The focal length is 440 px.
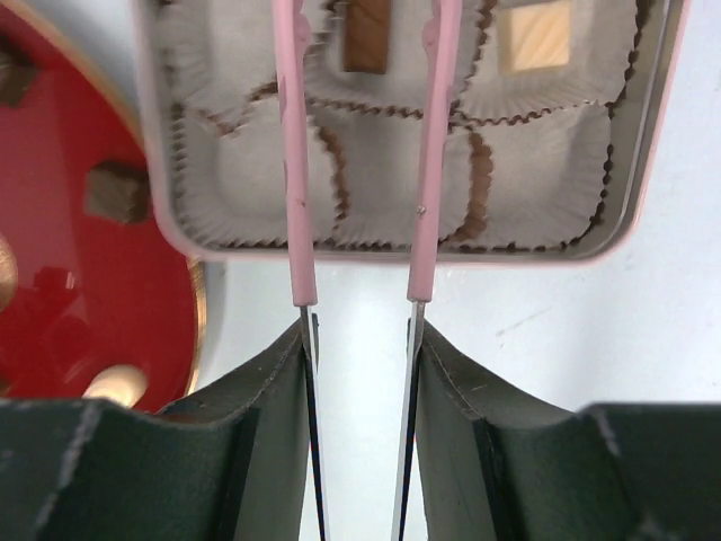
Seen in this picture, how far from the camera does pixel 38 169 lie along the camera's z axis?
0.223 meters

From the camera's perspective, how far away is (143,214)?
0.722 ft

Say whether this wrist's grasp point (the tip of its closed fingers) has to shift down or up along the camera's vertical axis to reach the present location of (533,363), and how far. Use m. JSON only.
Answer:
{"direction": "down", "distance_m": 0.034}

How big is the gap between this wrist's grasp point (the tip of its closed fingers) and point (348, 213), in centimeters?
6.1

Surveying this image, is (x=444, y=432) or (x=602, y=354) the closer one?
(x=444, y=432)

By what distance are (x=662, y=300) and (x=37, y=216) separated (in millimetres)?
336

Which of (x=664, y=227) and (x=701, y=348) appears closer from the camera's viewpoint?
(x=664, y=227)

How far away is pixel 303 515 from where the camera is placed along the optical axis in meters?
0.297

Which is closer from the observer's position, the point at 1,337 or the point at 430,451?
the point at 430,451

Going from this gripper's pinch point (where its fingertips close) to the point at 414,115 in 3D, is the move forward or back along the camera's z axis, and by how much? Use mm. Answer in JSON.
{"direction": "forward", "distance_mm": 26}

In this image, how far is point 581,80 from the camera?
176mm

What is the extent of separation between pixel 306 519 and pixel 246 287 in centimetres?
17.2

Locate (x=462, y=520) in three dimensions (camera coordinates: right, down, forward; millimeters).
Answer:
(16, 41, 72)

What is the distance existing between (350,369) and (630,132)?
0.587ft

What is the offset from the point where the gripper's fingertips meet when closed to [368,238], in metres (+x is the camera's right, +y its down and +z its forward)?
(0.003, -0.032, 0.045)

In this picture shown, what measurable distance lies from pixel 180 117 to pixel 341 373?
0.157 meters

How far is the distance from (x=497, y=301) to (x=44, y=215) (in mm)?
246

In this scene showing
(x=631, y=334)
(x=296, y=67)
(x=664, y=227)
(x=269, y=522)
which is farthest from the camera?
(x=631, y=334)

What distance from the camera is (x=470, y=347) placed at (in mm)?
247

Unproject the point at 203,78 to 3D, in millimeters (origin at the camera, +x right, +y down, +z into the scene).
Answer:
(-70, -84, 189)

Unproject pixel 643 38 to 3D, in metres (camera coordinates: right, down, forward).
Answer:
(0.104, -0.087, 0.162)

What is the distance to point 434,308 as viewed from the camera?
240mm

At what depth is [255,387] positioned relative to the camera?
8.6cm

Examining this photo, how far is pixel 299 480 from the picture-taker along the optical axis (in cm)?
10.6

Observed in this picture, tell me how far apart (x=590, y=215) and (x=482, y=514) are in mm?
162

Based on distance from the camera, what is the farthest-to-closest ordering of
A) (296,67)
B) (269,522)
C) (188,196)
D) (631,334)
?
(631,334) > (188,196) > (296,67) > (269,522)

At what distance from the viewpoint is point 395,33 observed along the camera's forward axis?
0.185m
